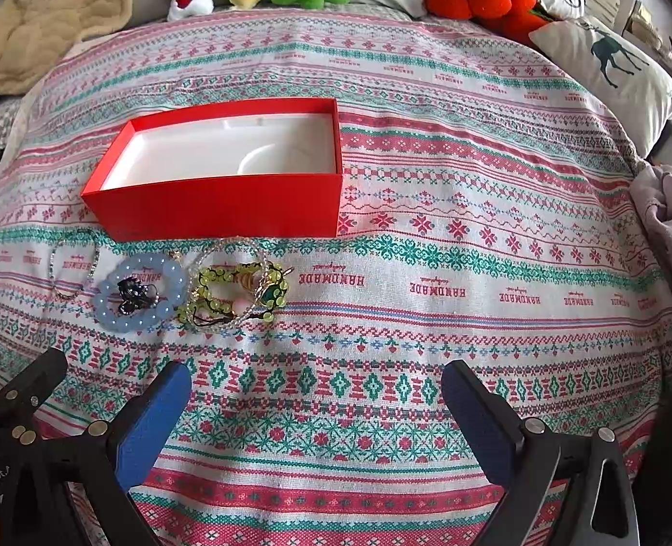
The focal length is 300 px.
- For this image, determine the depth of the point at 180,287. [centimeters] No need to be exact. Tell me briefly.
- The distance from the camera to the point at 180,287 is 18 cm.
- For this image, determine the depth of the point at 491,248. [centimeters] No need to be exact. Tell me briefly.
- The distance from the camera to the point at 491,248 is 21 cm.
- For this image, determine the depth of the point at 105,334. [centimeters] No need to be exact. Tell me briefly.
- The distance from the camera to the point at 105,334 is 16 cm.
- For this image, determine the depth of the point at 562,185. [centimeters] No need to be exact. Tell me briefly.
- The distance from the camera to the point at 562,185 is 26 cm.
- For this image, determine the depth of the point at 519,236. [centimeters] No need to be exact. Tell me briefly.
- The distance from the camera to the point at 519,236 is 22 cm.
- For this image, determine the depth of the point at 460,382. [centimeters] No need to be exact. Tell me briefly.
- The distance from the camera to the point at 460,382 is 9 cm.
